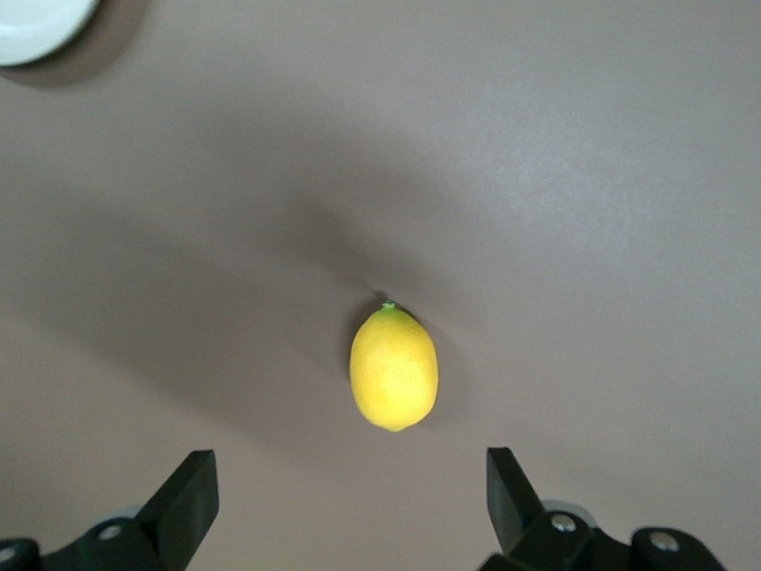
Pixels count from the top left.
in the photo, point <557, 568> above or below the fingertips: below
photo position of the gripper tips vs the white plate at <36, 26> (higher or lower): lower
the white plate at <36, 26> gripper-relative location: left: 23.4 centimetres, then up: 22.5 centimetres, then forward: 19.1 centimetres
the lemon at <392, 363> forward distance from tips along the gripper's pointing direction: 13.4 centimetres
